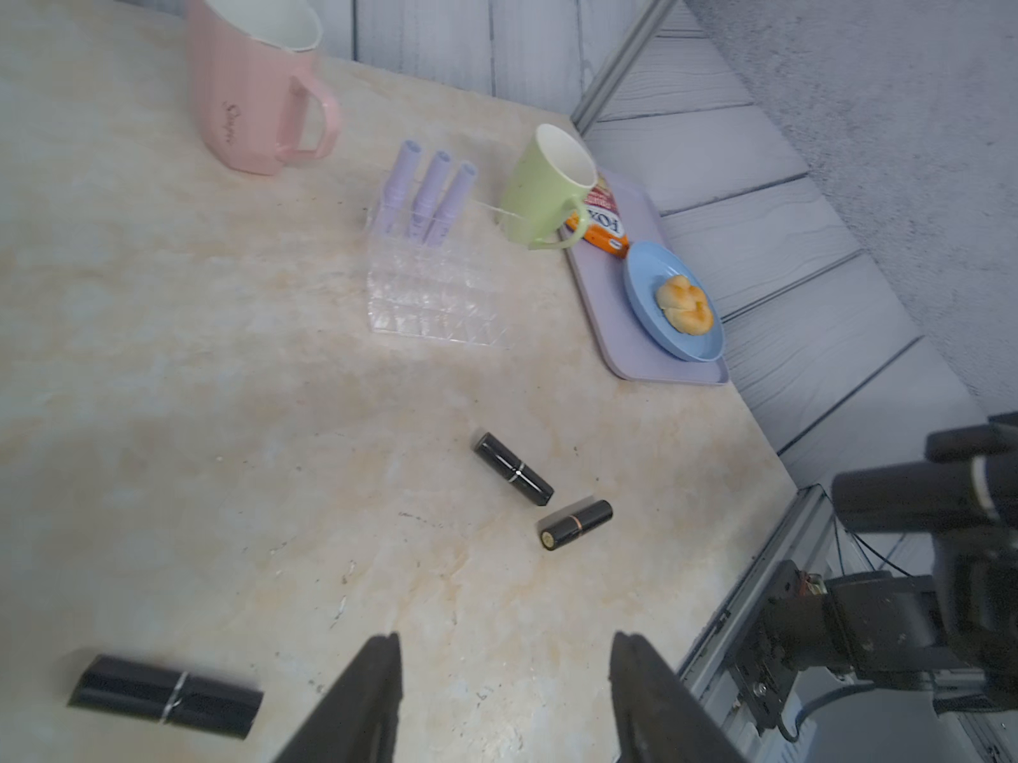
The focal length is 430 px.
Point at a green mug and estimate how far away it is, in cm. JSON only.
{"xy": [553, 178], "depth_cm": 44.3}
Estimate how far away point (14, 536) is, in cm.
20.2
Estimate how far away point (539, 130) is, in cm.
45.5
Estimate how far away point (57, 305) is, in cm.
24.9
